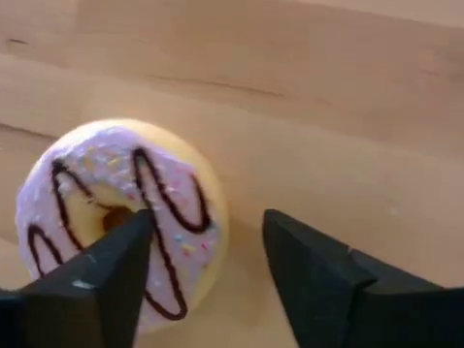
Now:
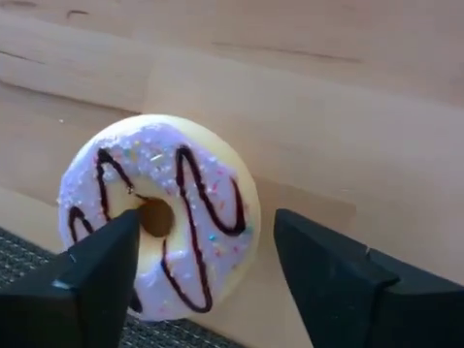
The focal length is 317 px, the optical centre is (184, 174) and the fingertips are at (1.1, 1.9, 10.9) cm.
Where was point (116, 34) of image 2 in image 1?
[54, 64]
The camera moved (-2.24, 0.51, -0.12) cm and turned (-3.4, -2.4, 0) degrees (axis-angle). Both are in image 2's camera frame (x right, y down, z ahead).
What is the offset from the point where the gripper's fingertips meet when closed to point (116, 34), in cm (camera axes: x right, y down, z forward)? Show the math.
Same point in image 1: (54, 64)
Lens distortion: small
Without the rotation = (54, 64) rotated by (3.4, 2.4, 0) degrees = (67, 44)
Parallax in x = 67 − 116 = -49 px
Pixels from centre = 67 − 184 = -117 px
Depth = (focal length × move right − pixels from centre × move ahead) / parallax = (317 × (-2.24) − (-117) × (-0.12)) / (-49) = (-710.08 − 14.04) / (-49) = -724.12 / (-49) = 14.8 cm
Right of the camera = (x − centre x) × depth / focal length = (116 − 184) × 14.8 / 317 = -3.2 cm
Down from the camera = (y − centre y) × depth / focal length = (34 − 174) × 14.8 / 317 = -6.5 cm
From the fingertips = (right, down, depth) − fingertips = (-3.2, -6.5, 14.8) − (1.1, 1.9, 10.9) = (-4.3, -8.4, 3.9) cm
Between the fingers? no
